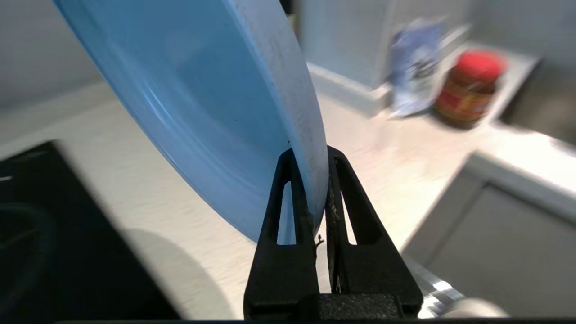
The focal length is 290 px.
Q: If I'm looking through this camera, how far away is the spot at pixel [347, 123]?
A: 52.0 centimeters, roughly.
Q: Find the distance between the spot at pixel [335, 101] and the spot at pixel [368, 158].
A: Roughly 16.4 centimeters in a straight line.
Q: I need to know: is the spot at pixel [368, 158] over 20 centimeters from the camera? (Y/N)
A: Y
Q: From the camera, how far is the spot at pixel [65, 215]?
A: 37.4 centimeters or so.
